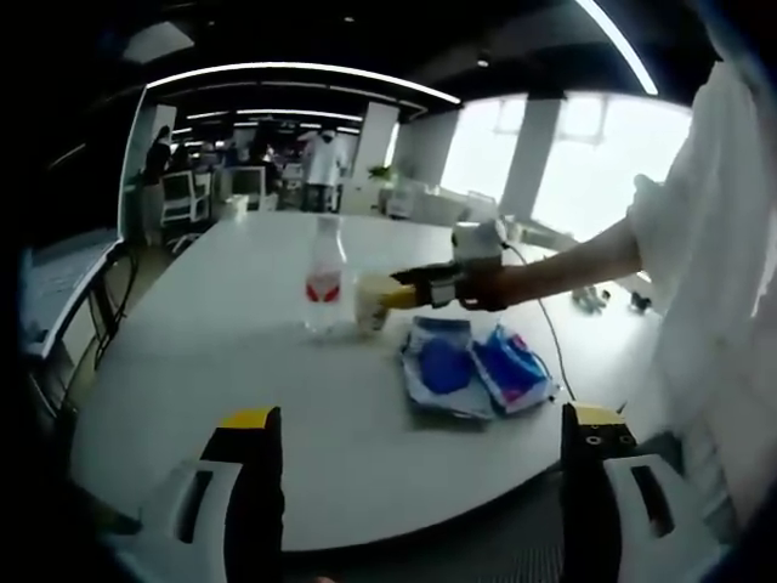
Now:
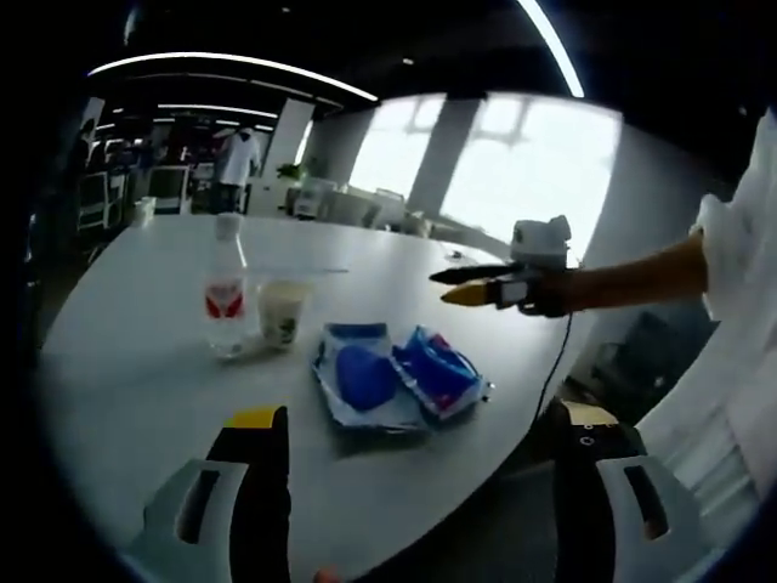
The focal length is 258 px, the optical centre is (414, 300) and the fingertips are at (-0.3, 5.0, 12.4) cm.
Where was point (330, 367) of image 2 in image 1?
[414, 354]
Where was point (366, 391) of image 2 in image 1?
[443, 378]
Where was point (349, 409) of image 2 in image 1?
[426, 392]
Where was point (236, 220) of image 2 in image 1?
[336, 219]
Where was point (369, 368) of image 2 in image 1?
[450, 359]
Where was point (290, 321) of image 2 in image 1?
[382, 311]
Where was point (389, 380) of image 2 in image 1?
[466, 371]
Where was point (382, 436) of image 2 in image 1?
[453, 418]
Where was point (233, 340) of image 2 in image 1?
[328, 323]
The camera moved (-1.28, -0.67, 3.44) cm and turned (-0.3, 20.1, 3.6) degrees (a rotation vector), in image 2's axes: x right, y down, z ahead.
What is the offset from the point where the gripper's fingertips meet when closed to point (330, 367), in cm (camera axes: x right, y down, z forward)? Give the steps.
In image 1: (414, 354)
Lens distortion: small
With the camera's turn undone = (414, 354) rotated by (0.3, -20.1, -3.6) degrees = (323, 359)
Parallax in y = 359 - 367 = -8 px, too small to triangulate
Estimated depth ~ 31.9 cm
Right of the camera ~ -11.0 cm
Down from the camera ~ 8.9 cm
From the fingertips = (right, down, depth) - fingertips = (-11.0, 8.9, 31.9) - (-0.3, 5.0, 12.4) = (-10.7, 3.9, 19.5) cm
Between the fingers? no
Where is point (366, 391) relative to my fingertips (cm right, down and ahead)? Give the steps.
In image 1: (443, 378)
Lens distortion: too large to triangulate
Estimated depth ~ 29.7 cm
Right of the camera ~ -5.9 cm
Down from the camera ~ 11.2 cm
From the fingertips = (right, down, depth) - fingertips = (-5.9, 11.2, 29.7) - (-0.3, 5.0, 12.4) = (-5.6, 6.2, 17.3) cm
Between the fingers? no
